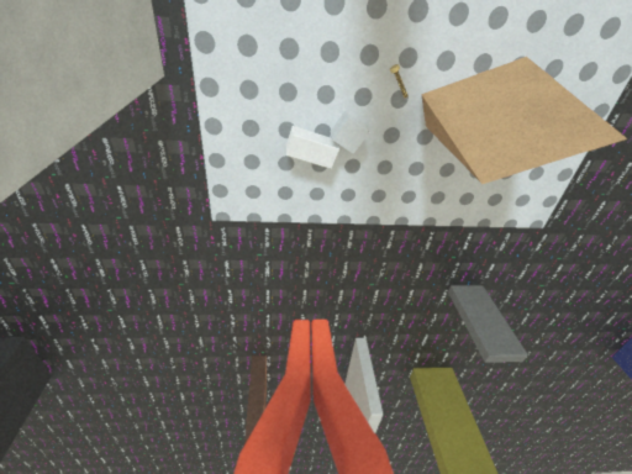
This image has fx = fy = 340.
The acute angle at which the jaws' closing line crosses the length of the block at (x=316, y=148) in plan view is 20°.
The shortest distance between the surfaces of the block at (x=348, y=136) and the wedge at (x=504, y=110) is 0.075 m.
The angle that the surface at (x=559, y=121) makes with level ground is 75°.
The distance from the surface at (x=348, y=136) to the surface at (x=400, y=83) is 0.086 m.
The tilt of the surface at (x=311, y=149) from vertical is 90°.
